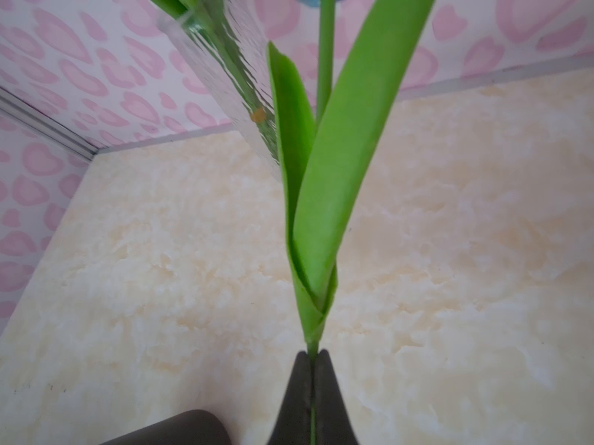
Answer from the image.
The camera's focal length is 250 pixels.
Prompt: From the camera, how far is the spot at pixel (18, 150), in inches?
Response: 23.2

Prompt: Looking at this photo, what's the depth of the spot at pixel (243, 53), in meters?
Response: 0.212

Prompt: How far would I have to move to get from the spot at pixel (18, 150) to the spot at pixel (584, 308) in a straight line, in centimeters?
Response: 95.6

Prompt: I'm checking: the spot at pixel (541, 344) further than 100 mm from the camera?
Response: yes

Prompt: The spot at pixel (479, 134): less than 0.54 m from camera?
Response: yes

